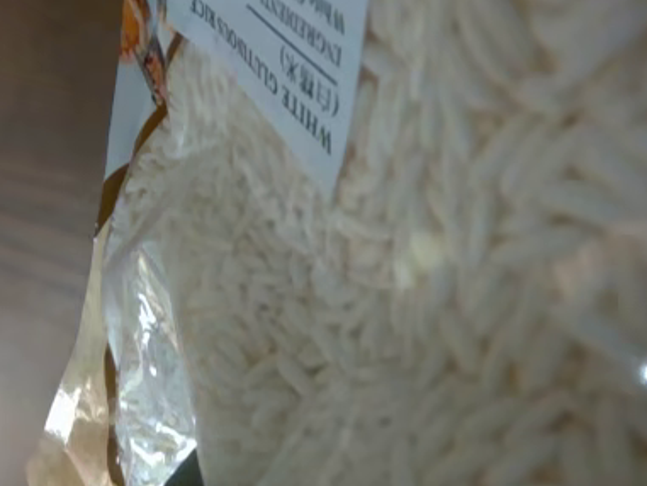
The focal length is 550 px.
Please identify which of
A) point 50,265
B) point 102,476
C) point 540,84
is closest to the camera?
point 540,84

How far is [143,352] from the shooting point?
10.3 cm

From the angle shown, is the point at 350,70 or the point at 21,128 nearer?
the point at 350,70

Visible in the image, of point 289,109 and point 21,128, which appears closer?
point 289,109

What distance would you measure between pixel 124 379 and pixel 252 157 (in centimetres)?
5.9

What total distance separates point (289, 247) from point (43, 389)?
150 mm

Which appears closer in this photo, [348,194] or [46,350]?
[348,194]

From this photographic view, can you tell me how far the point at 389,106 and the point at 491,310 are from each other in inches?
1.05

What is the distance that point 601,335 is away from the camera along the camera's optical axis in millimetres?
57

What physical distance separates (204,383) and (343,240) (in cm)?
3.1

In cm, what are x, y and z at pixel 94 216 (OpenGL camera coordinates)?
(-5.7, 0.6, -13.3)

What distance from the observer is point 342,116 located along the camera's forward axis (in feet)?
0.23

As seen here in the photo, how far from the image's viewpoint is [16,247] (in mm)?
161

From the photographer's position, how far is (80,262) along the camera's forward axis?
5.62 inches

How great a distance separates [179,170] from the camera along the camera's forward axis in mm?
94

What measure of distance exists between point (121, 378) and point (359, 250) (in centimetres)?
6.9

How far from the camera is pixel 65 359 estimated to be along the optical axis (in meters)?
0.17

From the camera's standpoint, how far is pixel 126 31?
4.11 inches

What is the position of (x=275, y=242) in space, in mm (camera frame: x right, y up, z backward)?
(-7, 0, -79)

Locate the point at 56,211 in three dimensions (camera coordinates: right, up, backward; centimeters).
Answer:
(-7.1, 0.8, -14.2)

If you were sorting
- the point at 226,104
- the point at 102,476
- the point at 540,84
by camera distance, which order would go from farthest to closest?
the point at 102,476 > the point at 226,104 > the point at 540,84

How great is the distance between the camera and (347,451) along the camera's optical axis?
0.223ft
